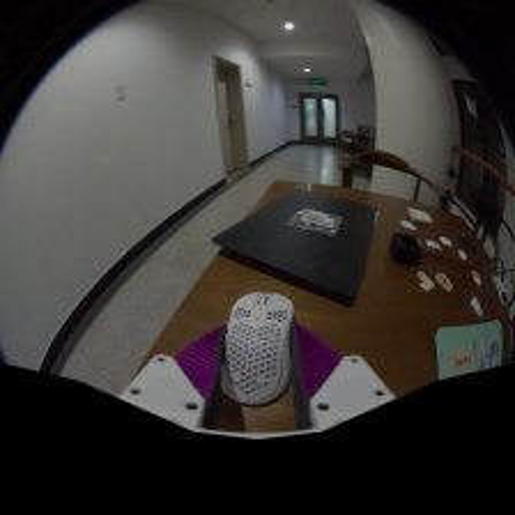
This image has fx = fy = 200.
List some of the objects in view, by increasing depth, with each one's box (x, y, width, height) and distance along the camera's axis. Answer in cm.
small sticker: [416, 271, 19, 21], 22.4 cm
black round object: [391, 232, 30, 32], 25.1 cm
black laptop: [212, 189, 165, 114], 30.4 cm
white square object: [407, 207, 25, 16], 36.4 cm
wooden chair: [343, 149, 108, 63], 89.7 cm
door: [216, 80, 19, 92], 241.0 cm
door: [301, 94, 39, 51], 522.9 cm

